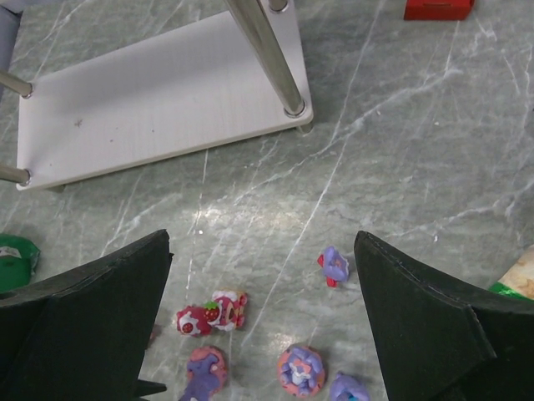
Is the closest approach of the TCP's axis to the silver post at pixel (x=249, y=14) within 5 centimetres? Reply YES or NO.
YES.

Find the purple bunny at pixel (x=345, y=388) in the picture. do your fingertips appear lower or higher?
The fingertips are higher in the picture.

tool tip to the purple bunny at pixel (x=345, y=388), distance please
Distance is 30.1 centimetres.

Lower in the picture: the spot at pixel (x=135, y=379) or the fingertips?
In the picture, the spot at pixel (x=135, y=379) appears lower than the fingertips.

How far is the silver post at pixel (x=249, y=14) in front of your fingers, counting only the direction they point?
Still 18.6 centimetres.

